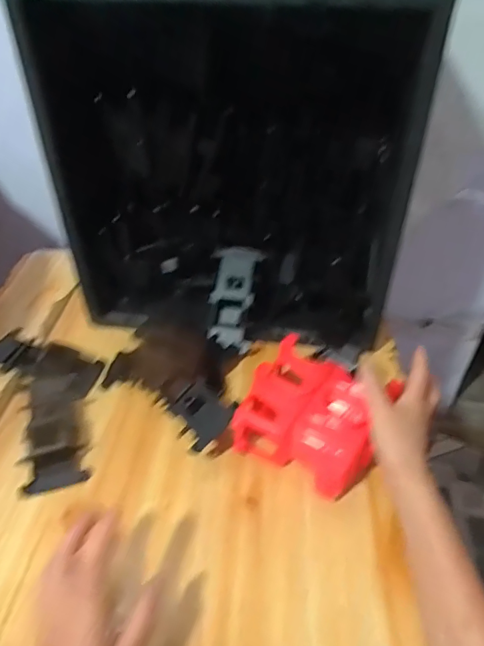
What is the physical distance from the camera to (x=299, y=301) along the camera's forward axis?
667mm

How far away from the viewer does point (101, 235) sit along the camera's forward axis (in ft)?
2.090

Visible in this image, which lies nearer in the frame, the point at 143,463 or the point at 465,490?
the point at 143,463

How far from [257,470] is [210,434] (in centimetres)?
7.0

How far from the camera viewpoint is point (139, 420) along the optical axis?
570 millimetres

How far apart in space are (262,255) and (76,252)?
257mm

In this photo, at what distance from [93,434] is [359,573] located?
1.079 ft

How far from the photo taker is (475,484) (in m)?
1.064

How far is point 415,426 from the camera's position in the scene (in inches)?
17.25

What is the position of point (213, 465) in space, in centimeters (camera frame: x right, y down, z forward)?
(-3.2, 16.1, 52.1)

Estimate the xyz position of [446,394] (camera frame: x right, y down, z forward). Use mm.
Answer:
(511, 179, 1152)

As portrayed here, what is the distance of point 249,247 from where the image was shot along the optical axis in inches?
26.65

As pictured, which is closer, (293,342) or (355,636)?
(355,636)

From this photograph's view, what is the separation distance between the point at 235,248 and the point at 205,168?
120 millimetres

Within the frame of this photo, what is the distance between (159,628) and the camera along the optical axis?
15.68 inches

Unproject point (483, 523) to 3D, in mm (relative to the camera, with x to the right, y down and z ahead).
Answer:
(530, 439, 1009)

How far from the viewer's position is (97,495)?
1.620 ft

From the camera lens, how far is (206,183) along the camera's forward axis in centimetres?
64.4

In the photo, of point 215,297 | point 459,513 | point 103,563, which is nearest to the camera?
point 103,563

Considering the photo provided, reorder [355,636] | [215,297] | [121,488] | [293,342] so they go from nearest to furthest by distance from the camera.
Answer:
[355,636] → [121,488] → [293,342] → [215,297]

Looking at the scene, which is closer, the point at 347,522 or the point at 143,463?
the point at 347,522

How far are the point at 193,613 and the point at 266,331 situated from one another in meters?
0.370

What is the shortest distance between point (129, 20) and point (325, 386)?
0.476 m
